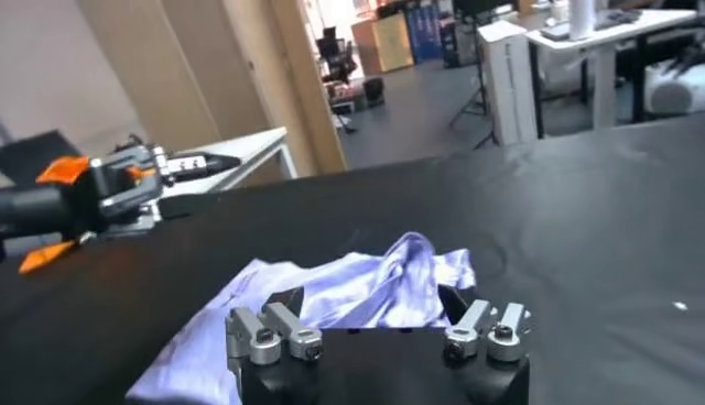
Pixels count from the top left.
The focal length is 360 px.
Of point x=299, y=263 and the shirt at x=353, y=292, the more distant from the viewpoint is point x=299, y=263.
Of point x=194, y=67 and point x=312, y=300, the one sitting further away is point x=194, y=67.
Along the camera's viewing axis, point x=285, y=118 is 7.6 ft out.
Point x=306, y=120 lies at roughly 8.3 ft from the camera.
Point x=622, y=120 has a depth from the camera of 7.7 ft.
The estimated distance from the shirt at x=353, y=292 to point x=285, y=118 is 6.9 ft.
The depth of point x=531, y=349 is 0.9 ft.
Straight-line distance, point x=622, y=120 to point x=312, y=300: 9.0 ft.
